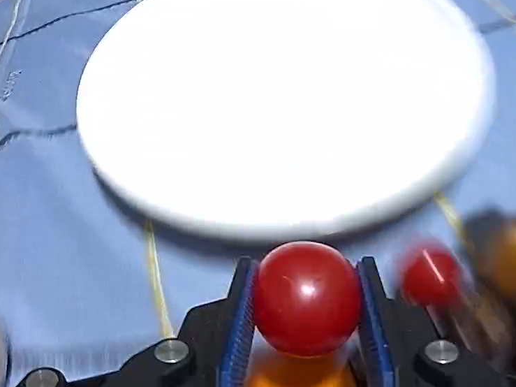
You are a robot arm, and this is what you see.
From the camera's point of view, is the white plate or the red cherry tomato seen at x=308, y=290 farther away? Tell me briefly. The white plate, I'd say.
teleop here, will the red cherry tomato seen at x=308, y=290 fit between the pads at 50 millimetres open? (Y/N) Y
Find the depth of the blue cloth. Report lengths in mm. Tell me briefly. 213 millimetres.
